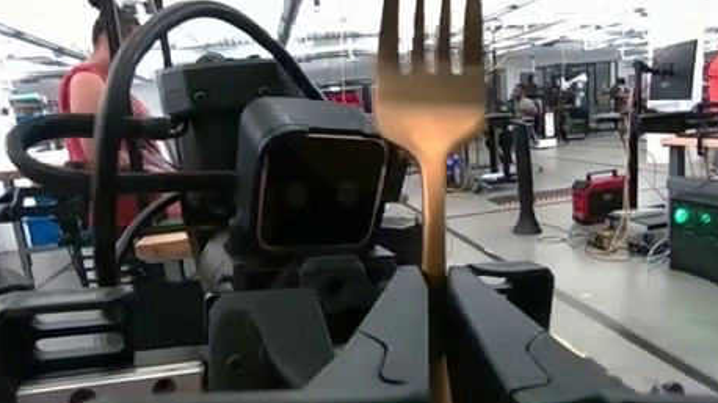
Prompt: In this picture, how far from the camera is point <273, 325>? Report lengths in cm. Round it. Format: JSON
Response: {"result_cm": 14}

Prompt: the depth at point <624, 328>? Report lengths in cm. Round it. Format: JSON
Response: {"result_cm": 251}

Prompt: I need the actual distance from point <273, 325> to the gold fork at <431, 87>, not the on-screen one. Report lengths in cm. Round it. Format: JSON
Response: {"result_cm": 8}

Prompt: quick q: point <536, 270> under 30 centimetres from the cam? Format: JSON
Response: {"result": true}

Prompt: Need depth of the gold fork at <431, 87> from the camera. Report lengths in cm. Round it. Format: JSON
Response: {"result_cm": 11}

